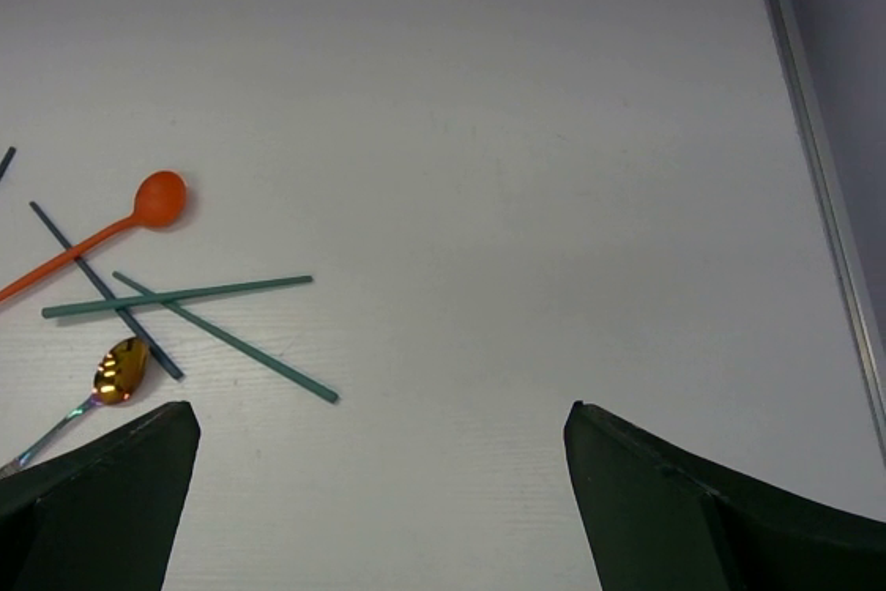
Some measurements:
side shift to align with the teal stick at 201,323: left by 12.3 cm
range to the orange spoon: 44.2 cm
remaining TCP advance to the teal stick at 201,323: 20.2 cm
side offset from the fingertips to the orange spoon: left by 15.7 cm
